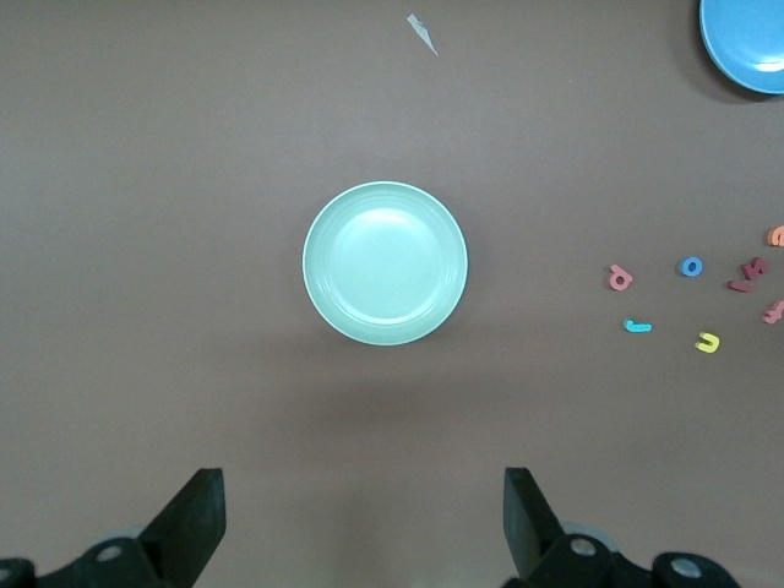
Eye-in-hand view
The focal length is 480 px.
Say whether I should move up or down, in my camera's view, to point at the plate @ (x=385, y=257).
up
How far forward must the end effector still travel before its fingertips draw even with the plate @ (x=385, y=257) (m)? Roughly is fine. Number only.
0.43
